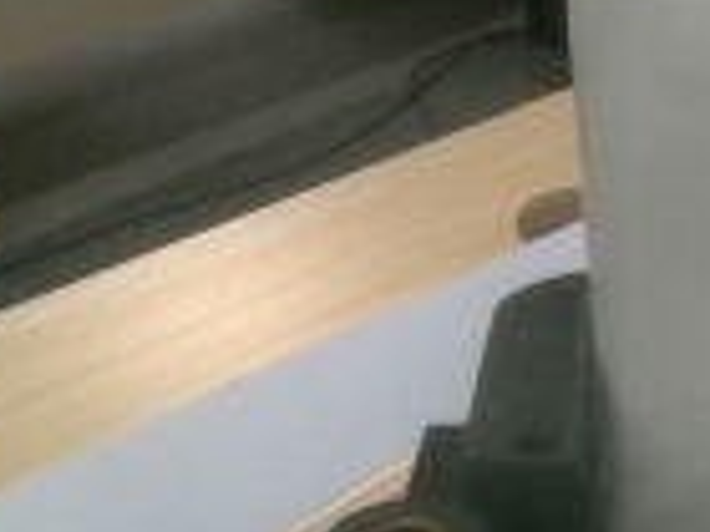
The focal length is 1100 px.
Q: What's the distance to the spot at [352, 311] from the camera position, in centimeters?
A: I'd estimate 39.5 cm.
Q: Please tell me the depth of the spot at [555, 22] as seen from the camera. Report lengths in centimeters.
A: 179.7 cm.
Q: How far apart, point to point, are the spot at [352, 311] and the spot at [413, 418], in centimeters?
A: It comes to 8.2 cm.
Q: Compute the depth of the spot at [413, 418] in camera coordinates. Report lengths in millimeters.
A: Around 320 mm.
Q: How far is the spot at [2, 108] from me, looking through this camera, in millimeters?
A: Roughly 1836 mm.
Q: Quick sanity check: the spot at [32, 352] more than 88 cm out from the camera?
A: no
